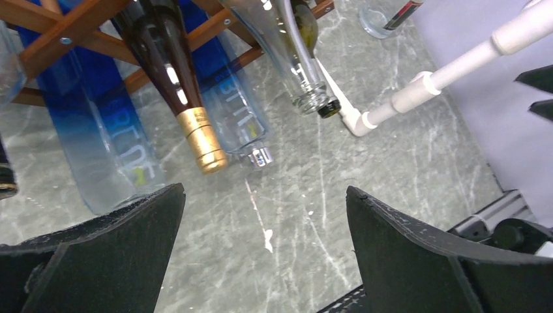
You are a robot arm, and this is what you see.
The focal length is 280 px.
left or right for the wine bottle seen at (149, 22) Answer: left
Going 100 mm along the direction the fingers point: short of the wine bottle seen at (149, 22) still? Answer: yes
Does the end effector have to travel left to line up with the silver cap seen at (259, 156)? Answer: yes
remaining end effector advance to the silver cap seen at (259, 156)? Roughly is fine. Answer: about 14 cm
